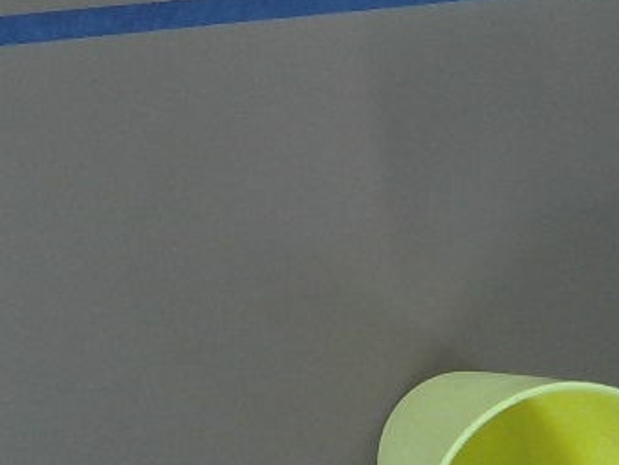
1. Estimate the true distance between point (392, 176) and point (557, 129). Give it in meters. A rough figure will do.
I'd say 0.06 m.
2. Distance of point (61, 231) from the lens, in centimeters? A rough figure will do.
It's roughly 27 cm from the lens.
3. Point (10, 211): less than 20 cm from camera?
No.
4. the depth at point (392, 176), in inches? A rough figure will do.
Depth: 11 in.
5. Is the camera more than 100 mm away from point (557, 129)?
Yes.
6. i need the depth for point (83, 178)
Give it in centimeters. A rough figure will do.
Point (83, 178) sits about 27 cm away.
